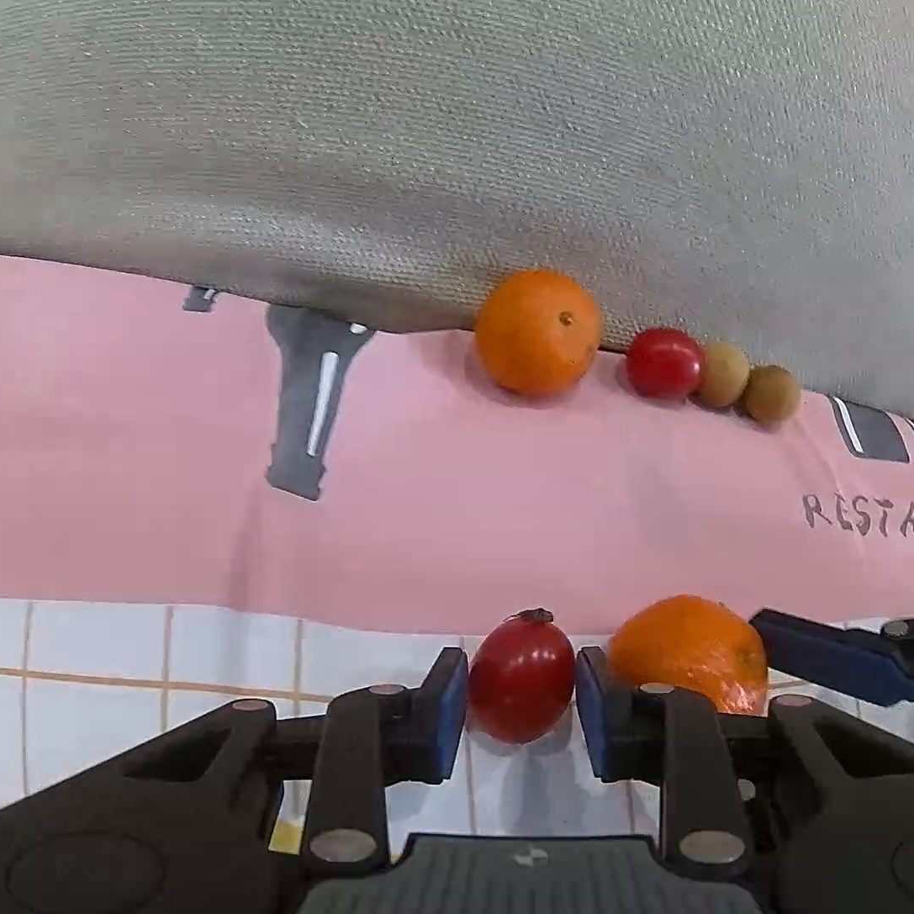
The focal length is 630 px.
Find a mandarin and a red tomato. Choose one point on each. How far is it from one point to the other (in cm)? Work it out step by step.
Mandarin: pixel (687, 652), depth ~ 14.4 cm
Red tomato: pixel (520, 681), depth ~ 13.5 cm
Gap in the image plane ~ 4.0 cm
Depth gap = 14.4 - 13.5 = 0.9 cm
Total distance = sqrt(gap in the image plane**2 + depth gap**2) = sqrt(4.0**2 + 0.9**2) = 4.1 cm
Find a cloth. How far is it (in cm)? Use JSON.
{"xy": [107, 425], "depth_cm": 15.8}
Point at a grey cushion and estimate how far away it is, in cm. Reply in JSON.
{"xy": [527, 122], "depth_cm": 18.2}
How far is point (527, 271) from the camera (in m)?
0.217
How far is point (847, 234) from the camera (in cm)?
22.3
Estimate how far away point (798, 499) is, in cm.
23.8
